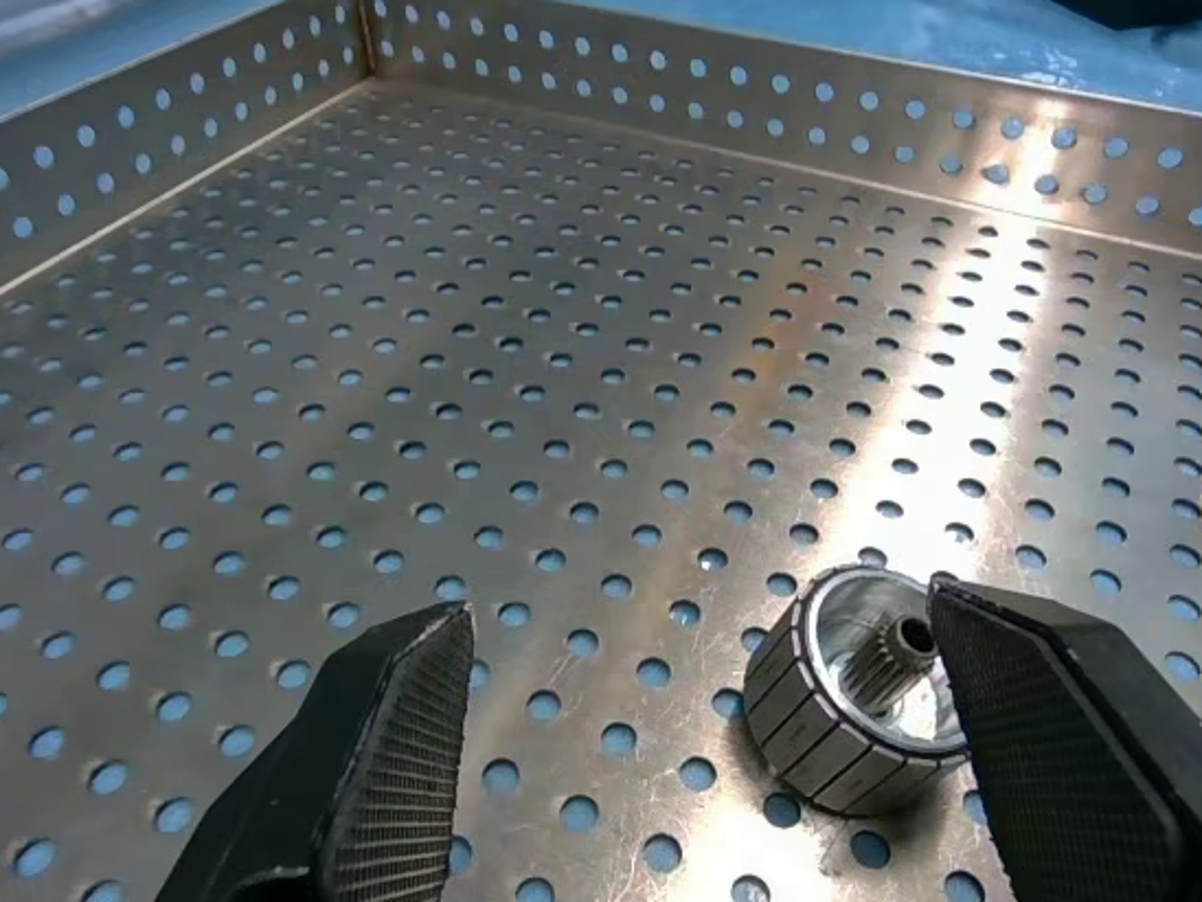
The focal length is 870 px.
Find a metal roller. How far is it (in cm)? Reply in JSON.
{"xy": [852, 718], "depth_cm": 14.4}
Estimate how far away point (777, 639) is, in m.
0.161
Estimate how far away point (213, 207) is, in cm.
30.4
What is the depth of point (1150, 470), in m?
0.222
